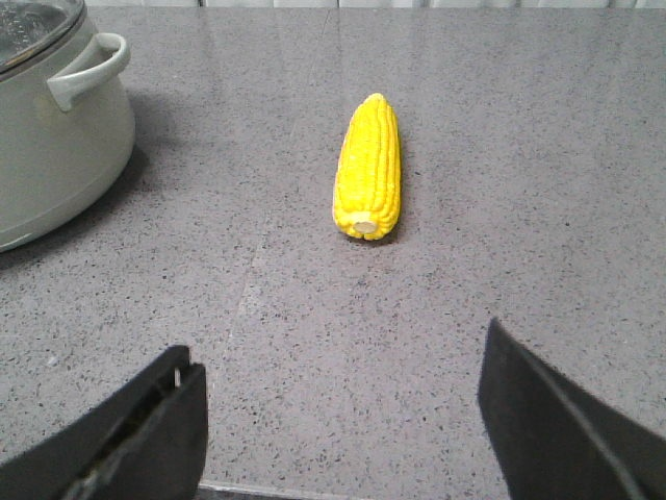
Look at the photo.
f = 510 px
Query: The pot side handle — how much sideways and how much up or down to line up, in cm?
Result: left by 17.0 / up by 5.2
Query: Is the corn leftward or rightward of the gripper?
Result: right
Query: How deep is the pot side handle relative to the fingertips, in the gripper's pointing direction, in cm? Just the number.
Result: 26.7
